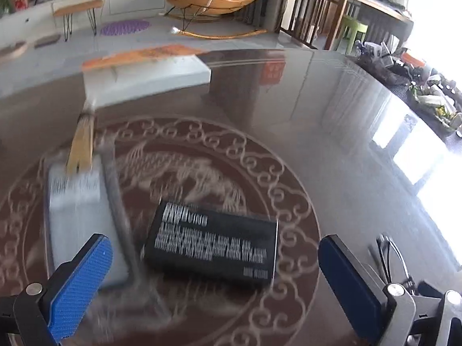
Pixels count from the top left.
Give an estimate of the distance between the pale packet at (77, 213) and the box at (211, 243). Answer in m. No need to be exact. 0.13 m
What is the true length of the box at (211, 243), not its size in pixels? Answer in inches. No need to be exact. 4 in
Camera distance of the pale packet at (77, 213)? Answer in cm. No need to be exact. 21 cm
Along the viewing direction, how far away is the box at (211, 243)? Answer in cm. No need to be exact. 18 cm
